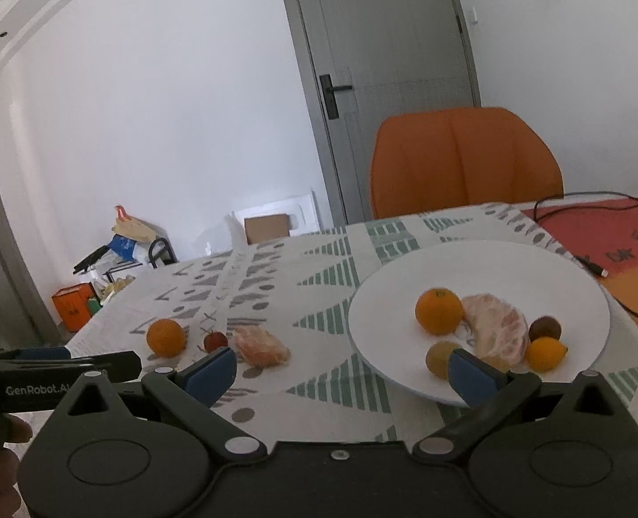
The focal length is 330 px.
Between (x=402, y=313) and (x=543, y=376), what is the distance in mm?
130

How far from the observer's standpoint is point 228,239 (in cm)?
165.5

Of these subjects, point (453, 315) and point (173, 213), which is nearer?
point (453, 315)

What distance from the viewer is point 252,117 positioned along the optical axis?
1.58m

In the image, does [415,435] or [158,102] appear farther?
[158,102]

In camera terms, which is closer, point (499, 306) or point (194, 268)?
point (499, 306)

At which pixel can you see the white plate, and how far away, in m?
(499, 262), 0.279 m

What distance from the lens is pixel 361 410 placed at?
0.671ft

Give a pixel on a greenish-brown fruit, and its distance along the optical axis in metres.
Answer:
(440, 358), 0.197 metres

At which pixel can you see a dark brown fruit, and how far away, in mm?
(545,327), 189 mm

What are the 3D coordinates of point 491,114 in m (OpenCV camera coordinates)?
(0.423, -0.366, 0.687)

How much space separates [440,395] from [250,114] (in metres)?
1.69

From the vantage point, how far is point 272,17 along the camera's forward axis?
4.402 ft

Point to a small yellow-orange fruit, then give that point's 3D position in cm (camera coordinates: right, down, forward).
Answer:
(546,354), at (14.8, 6.2, 17.2)

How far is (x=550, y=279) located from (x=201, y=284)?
1.419 ft

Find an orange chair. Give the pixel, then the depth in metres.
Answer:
(464,160), 0.716 metres

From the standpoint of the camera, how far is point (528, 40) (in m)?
0.83

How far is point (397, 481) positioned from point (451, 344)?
17.9 centimetres

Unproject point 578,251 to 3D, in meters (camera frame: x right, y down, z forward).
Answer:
(0.315, -0.013, 0.312)

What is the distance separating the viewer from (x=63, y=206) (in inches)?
71.72

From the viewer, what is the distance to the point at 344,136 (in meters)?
1.58

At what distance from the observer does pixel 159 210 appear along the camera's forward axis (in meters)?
1.81
